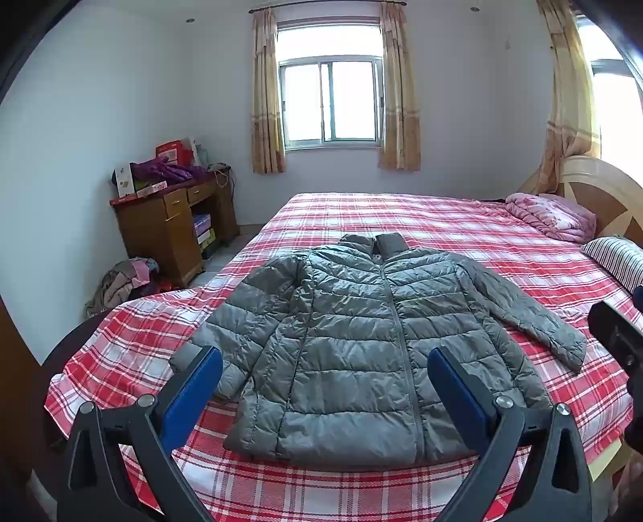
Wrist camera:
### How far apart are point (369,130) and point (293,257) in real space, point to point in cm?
The vector from point (369,130) to point (293,257) has a length of 208.8 centimeters.

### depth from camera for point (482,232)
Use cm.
In this image, the depth of point (482,232) is roughly 89.1 centimeters.

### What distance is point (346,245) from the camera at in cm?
Measured from the camera, point (346,245) is 72.7 centimeters away.

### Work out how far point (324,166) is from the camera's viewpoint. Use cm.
In this image, the depth of point (324,166) is roughly 220.1 centimeters.

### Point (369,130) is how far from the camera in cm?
Looking through the camera, point (369,130) is about 206.8 centimeters away.

